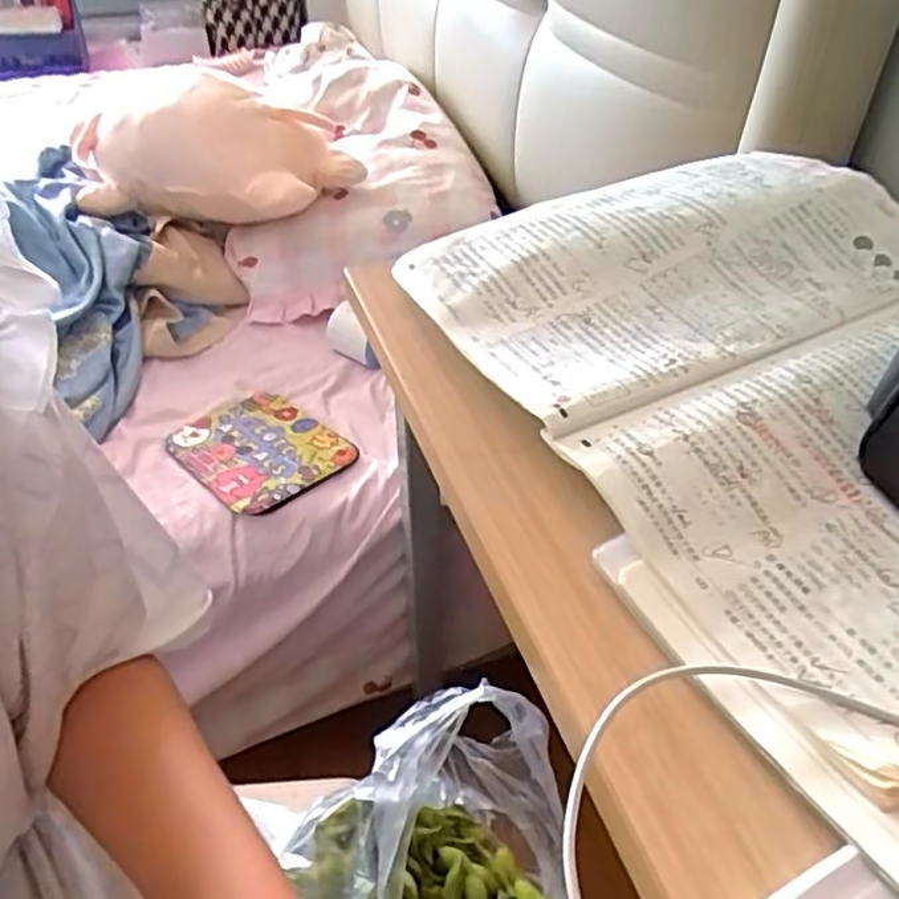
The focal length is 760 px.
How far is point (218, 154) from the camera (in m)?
0.921
